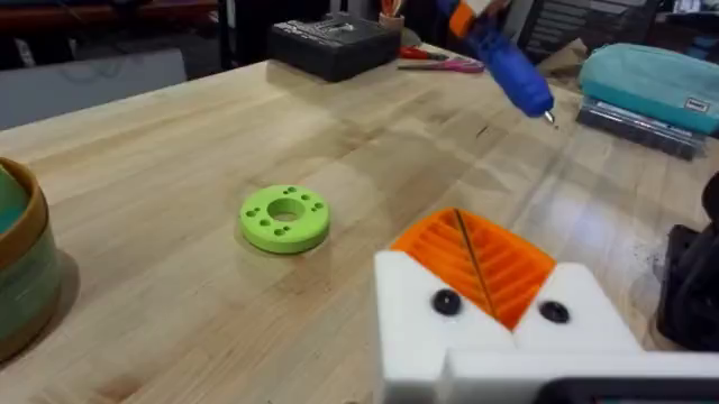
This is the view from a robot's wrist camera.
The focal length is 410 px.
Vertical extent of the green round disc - 2.1 cm
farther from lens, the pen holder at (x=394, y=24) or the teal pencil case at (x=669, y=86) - the pen holder
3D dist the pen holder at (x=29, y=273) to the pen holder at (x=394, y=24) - 85.4 cm
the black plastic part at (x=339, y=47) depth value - 70.8 cm
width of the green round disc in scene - 8.5 cm
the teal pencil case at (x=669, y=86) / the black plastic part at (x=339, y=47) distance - 54.8 cm
